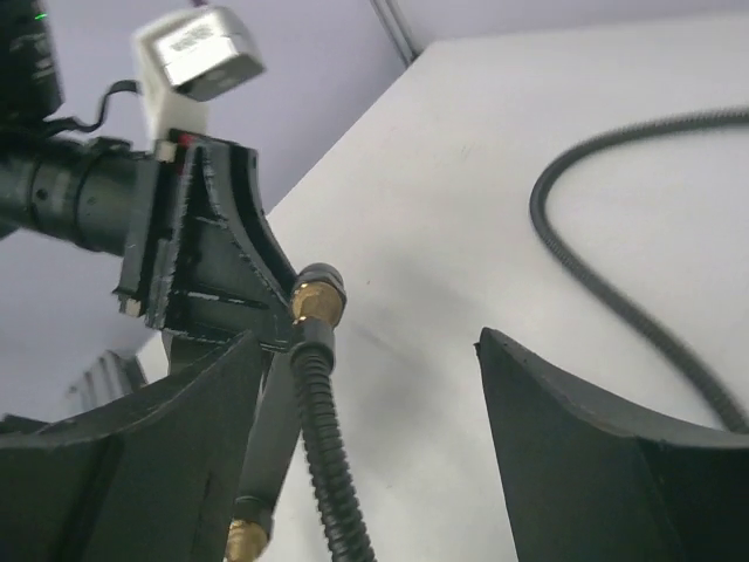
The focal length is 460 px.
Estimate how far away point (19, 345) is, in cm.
64.8
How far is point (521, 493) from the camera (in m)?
0.11
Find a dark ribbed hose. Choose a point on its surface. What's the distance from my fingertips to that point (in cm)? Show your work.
Where the fingertips would meet: pixel (371, 341), depth ≈ 14.9 cm
Dark ribbed hose: pixel (349, 545), depth ≈ 13.1 cm
Ahead = object depth − fingertip depth = 13.1 − 14.9 = -1.8 cm
Right of the fingertips ≈ -0.6 cm
Down from the fingertips ≈ 5.7 cm
Straight-line distance = √(ahead² + right² + down²) = √((-1.8)² + (-0.6)² + 5.7²) = 6.0 cm
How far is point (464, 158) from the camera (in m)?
0.53
